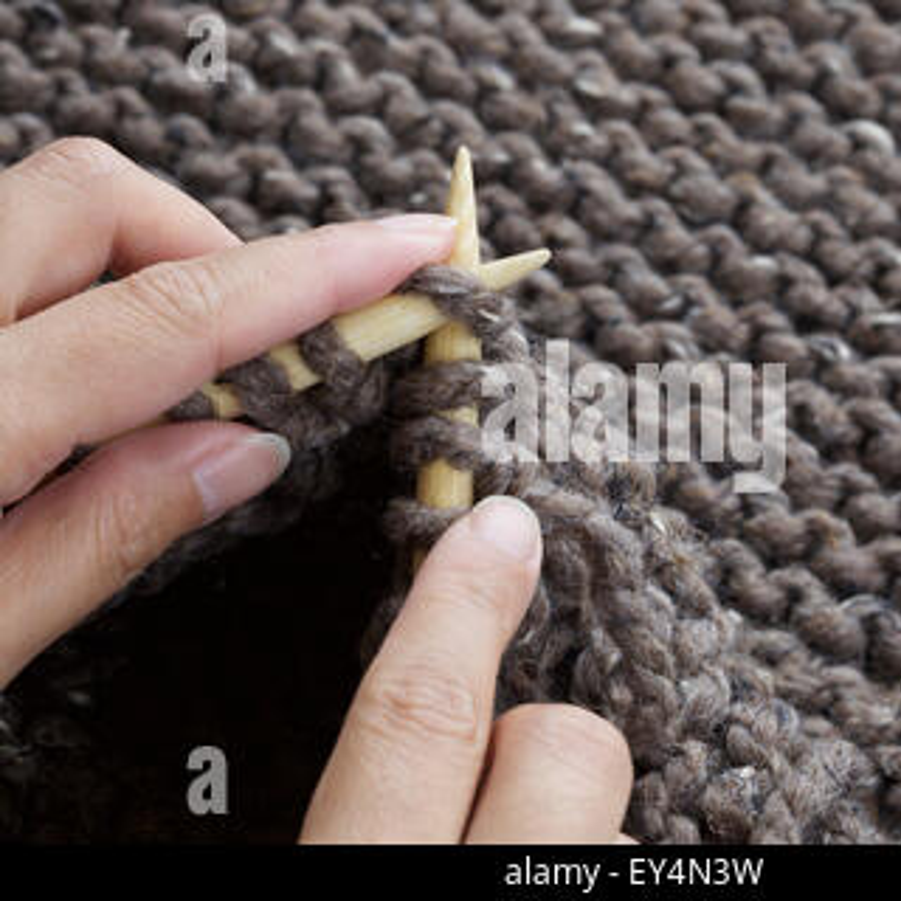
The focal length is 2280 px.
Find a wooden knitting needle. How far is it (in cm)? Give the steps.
Location: (454, 342)
Edges: (443, 508), (465, 150)
Size in pixels = √((465 − 443)² + (508 − 150)²) = 359 px
Actual size ≈ 5.0 cm
Distance from the camera = focal length × actual size ÷ size in pixels = 2280 × 5.0 ÷ 359 = 31.8 cm
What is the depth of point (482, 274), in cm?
31.9
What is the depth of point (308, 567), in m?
0.351
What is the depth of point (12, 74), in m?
0.369
